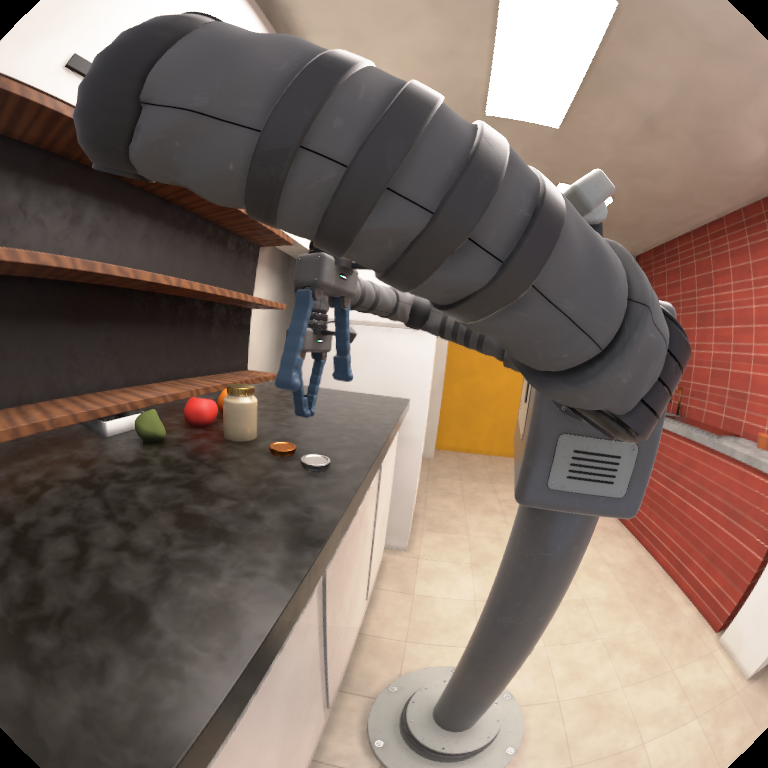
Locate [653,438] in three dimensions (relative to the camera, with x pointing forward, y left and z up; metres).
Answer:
(0.261, -0.313, -0.063)

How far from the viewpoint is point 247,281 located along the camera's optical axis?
4.317 feet

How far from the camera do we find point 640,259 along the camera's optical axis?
8.487 feet

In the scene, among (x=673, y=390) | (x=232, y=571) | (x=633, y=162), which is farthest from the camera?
(x=633, y=162)

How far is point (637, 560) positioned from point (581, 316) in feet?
7.947

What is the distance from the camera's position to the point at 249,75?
6.2 cm

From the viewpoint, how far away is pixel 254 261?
1.337 metres

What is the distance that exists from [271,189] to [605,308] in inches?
6.05

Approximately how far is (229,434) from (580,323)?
0.724m

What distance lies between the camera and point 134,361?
75.5 cm

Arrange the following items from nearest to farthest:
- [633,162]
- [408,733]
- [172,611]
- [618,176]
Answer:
[172,611] < [408,733] < [633,162] < [618,176]

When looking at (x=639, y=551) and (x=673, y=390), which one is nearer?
(x=673, y=390)

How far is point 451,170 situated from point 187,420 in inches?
33.12

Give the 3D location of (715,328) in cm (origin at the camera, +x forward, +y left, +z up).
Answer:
(147.8, -274.5, 46.0)

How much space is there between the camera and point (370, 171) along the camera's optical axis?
87mm

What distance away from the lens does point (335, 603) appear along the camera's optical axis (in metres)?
0.568

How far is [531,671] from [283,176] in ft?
5.145

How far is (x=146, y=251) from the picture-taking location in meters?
0.716

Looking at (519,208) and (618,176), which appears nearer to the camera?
(519,208)

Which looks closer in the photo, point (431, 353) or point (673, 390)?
point (673, 390)

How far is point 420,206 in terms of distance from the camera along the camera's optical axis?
96 mm

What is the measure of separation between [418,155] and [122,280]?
84.4 cm

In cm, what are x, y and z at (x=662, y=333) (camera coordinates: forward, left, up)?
(13.2, -16.8, 3.0)
